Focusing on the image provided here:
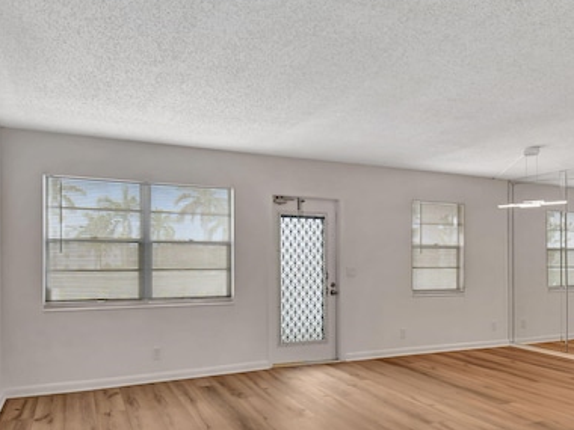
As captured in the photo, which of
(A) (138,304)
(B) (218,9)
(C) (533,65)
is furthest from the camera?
(A) (138,304)

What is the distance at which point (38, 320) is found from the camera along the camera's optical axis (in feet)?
13.2

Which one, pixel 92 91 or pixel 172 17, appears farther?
pixel 92 91

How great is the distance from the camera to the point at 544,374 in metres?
4.87

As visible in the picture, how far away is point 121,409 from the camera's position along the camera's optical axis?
140 inches

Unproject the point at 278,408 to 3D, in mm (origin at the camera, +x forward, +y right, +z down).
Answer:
(3644, -78, 1717)

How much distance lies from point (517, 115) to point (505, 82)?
2.84 feet

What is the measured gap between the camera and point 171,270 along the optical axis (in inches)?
185

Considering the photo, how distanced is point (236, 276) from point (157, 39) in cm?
300

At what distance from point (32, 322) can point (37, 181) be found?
4.51 feet

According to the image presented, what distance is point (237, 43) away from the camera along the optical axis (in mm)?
2527

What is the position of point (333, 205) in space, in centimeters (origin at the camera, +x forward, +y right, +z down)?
(571, 60, -10)

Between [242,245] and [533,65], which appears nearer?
[533,65]

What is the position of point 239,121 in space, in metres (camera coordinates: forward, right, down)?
(3.95, -0.44, -0.83)

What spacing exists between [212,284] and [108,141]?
1.91 m

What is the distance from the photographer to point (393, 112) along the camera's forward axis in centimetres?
375

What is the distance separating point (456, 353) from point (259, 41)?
207 inches

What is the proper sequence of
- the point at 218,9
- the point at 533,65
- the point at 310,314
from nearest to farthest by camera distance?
the point at 218,9
the point at 533,65
the point at 310,314

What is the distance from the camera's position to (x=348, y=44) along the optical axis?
256cm

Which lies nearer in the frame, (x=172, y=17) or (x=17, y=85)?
(x=172, y=17)

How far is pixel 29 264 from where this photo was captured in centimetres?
406

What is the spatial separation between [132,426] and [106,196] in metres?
2.35

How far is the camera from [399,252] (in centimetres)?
601
